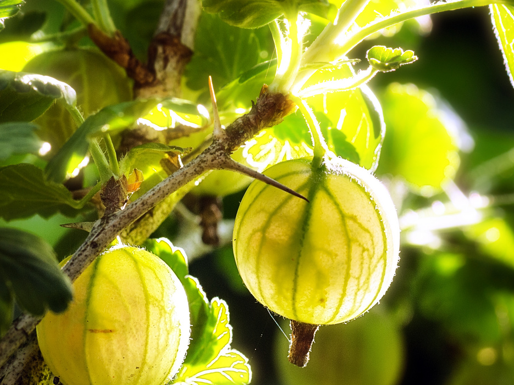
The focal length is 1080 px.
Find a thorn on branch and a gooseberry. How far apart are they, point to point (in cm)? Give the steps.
Thorn on branch: pixel (258, 176), depth ≈ 12.4 cm
Gooseberry: pixel (316, 241), depth ≈ 13.3 cm
Offset in the image plane ≈ 1.0 cm
Depth offset = 13.3 - 12.4 = 0.9 cm
Straight-line distance = sqrt(offset in the image plane^2 + depth offset^2) = sqrt(1.0^2 + 0.9^2) = 1.3 cm
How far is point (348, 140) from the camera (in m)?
0.163
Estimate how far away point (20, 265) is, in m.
0.117
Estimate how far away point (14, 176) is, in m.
0.142
